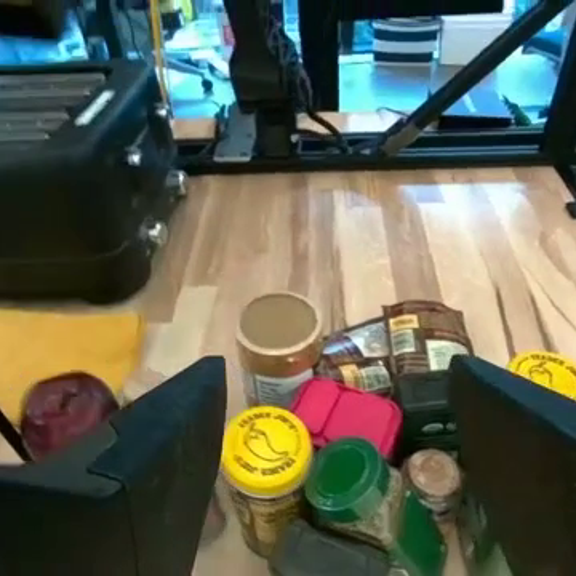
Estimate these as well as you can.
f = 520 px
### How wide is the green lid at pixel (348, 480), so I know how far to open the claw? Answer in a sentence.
That'd be about 4 centimeters.

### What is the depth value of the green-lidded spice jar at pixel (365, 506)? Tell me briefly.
About 25 centimeters.

